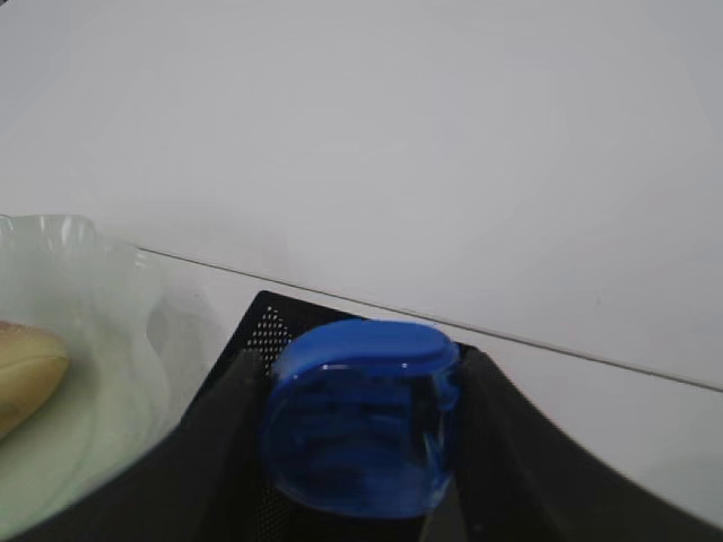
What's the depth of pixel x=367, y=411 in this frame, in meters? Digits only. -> 0.102
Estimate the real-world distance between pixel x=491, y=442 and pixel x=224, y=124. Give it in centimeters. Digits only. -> 38.1
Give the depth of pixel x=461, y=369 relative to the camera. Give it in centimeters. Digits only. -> 10.5
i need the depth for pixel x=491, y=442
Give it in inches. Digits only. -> 3.3
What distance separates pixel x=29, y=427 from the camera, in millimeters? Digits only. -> 286
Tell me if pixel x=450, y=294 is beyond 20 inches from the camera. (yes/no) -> no
